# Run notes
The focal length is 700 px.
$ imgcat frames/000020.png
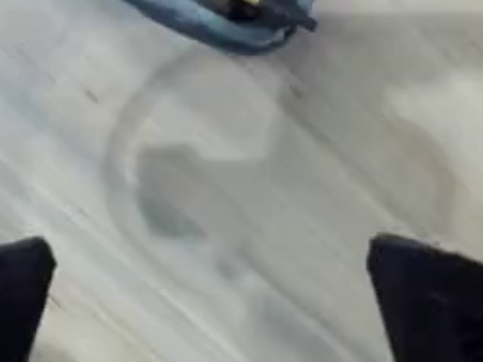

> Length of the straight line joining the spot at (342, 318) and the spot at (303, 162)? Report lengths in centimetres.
~11.2 cm
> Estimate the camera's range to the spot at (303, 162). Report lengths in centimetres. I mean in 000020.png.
~45.0 cm
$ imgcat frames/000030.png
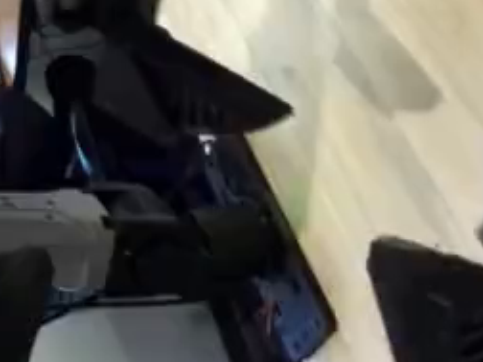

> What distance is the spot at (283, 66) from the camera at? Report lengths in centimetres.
~52.4 cm
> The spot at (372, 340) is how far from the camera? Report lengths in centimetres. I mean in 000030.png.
~47.6 cm
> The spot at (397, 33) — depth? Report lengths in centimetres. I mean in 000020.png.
~43.3 cm
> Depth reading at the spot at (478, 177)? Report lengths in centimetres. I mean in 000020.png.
~45.3 cm
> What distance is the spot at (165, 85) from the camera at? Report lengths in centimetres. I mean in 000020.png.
~43.8 cm
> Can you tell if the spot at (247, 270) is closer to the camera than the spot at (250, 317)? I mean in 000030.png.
yes
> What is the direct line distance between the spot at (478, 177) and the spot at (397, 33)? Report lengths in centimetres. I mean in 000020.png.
~10.5 cm
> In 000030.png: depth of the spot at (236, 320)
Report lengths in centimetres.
~267.2 cm
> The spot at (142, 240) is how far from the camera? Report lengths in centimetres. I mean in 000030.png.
~48.6 cm
